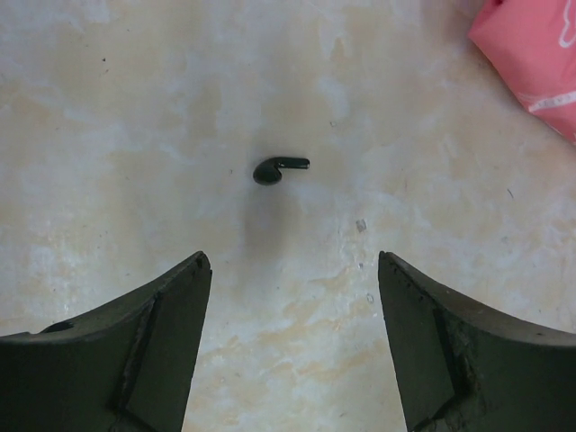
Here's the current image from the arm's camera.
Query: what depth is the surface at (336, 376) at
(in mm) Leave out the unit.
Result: 223
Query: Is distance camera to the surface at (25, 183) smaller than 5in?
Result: No
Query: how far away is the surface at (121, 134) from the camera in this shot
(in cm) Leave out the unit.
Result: 18.0
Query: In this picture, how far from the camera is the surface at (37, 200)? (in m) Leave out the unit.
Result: 0.177
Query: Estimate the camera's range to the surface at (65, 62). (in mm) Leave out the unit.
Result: 171
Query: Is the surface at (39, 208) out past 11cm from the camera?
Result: Yes
